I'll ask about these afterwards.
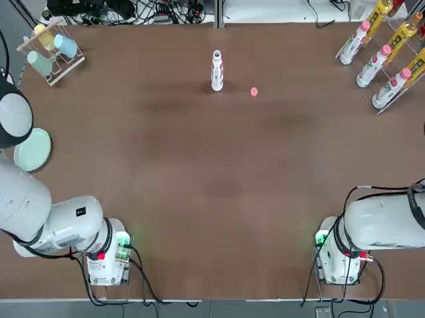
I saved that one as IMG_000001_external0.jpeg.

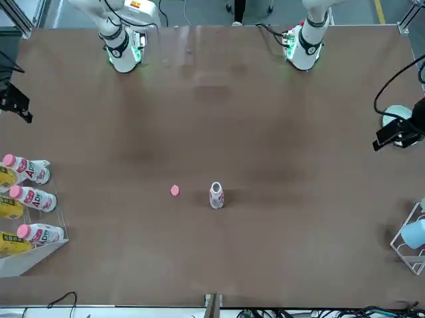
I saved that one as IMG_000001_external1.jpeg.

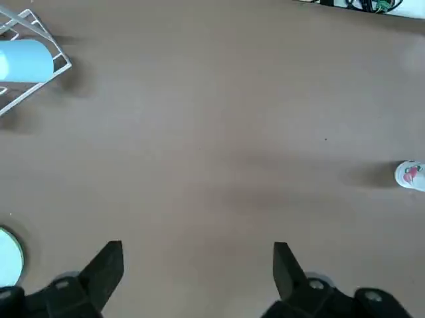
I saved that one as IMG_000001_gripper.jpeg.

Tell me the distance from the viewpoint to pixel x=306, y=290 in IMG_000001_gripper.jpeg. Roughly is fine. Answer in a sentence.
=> From where the picture was taken, pixel x=306, y=290 in IMG_000001_gripper.jpeg is about 9 cm away.
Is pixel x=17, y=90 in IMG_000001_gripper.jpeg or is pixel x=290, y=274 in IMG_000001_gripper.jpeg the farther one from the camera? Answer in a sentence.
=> Out of pixel x=17, y=90 in IMG_000001_gripper.jpeg and pixel x=290, y=274 in IMG_000001_gripper.jpeg, the one further from the camera is pixel x=17, y=90 in IMG_000001_gripper.jpeg.
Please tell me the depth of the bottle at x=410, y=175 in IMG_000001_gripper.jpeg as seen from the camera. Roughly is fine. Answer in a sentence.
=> As far as I can tell, the bottle at x=410, y=175 in IMG_000001_gripper.jpeg is 58 cm from the camera.
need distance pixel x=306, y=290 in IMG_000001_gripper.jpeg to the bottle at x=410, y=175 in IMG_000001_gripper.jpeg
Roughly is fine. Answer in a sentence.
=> Pixel x=306, y=290 in IMG_000001_gripper.jpeg and the bottle at x=410, y=175 in IMG_000001_gripper.jpeg are 64 cm apart.
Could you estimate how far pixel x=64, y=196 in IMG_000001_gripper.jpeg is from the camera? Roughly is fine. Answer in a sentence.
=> The scene depth at pixel x=64, y=196 in IMG_000001_gripper.jpeg is 59 cm.
